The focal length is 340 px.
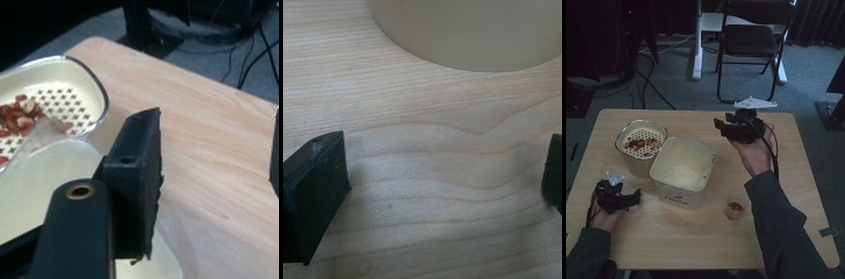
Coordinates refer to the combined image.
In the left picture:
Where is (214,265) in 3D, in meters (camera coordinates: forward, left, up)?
(0.329, -0.074, -0.124)

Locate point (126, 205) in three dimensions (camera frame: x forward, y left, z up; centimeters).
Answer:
(7.5, 0.3, -1.4)

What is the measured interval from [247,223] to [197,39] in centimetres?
147.0

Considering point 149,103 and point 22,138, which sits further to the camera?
point 149,103

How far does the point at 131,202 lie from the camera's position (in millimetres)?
75

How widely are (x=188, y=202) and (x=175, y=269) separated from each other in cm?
19.5

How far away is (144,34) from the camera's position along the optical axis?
1645 mm

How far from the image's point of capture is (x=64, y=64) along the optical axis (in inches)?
14.67

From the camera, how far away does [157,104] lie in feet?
1.630

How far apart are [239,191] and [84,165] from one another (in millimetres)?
195

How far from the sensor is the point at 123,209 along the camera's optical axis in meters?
0.076

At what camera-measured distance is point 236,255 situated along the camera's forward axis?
0.332 metres

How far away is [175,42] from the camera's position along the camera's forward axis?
1.700 meters

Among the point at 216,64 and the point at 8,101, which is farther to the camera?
the point at 216,64

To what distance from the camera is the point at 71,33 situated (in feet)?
6.010

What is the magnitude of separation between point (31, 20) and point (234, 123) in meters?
1.291

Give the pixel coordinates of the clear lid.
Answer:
(31, 147)
